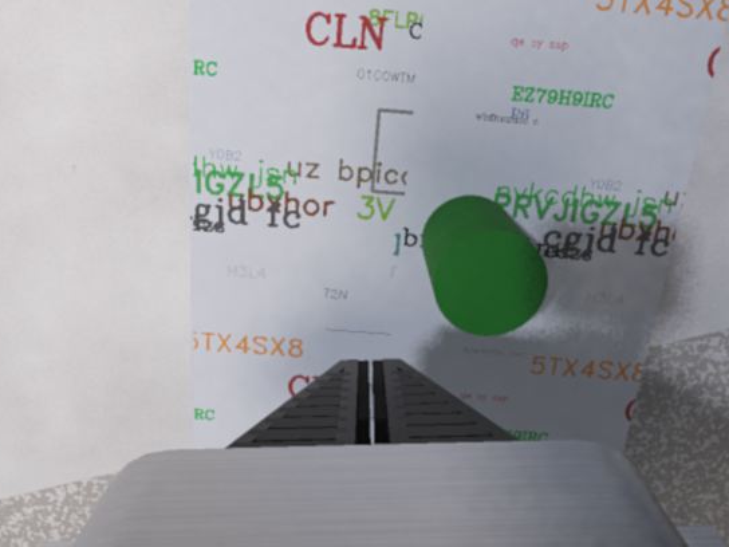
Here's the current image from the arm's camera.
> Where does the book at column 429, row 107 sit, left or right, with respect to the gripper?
Right
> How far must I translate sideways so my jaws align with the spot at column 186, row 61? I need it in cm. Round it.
Left: 6 centimeters
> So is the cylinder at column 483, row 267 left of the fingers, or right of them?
Right
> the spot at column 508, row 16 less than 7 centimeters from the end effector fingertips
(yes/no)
No
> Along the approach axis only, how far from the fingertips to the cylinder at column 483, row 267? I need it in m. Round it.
0.04 meters
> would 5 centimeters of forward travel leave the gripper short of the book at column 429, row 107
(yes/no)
Yes
